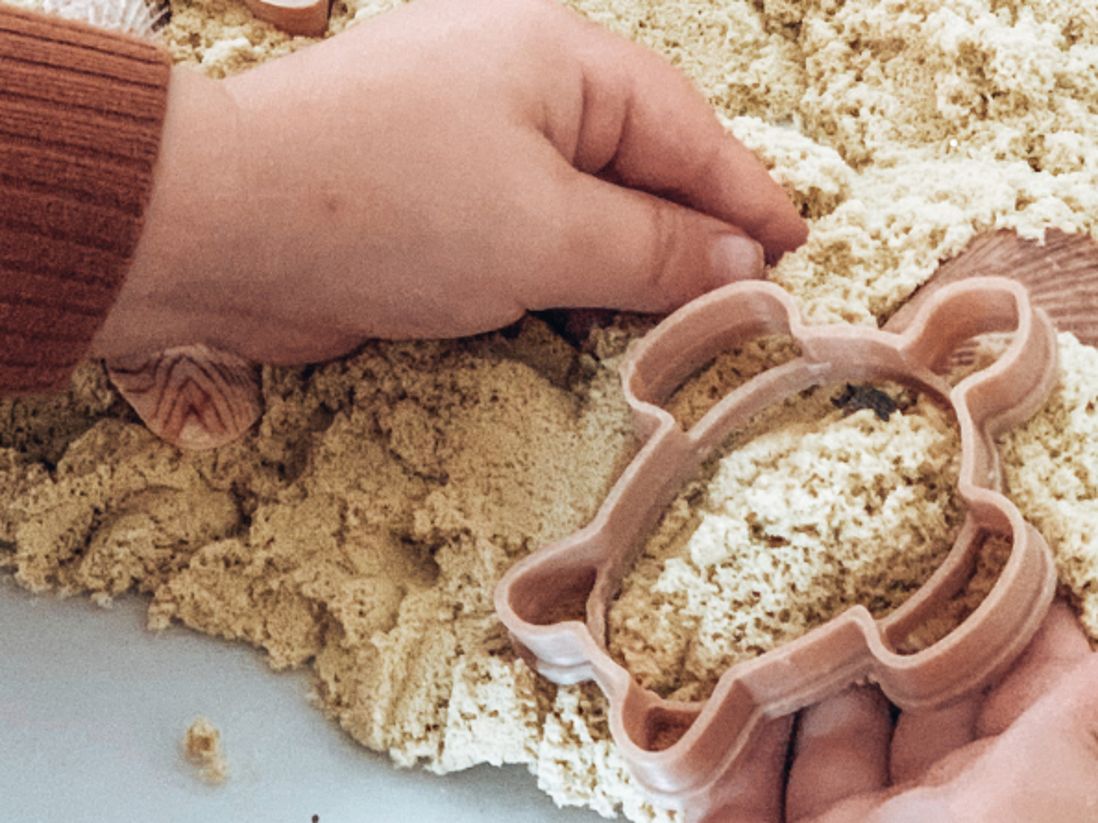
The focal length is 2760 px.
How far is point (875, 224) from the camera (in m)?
0.40
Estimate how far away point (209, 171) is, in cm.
36.7
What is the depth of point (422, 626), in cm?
37.4
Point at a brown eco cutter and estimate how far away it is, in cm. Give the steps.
Pixel: (854, 637)
Edges: (561, 685), (1052, 337)
Apparent span = √((1052 - 561)² + (685 - 337)²) = 602 px
Physical span ≈ 8.0 cm
Depth = focal length · physical span / apparent span = 2760 · 8.0 / 602 = 36.7 cm
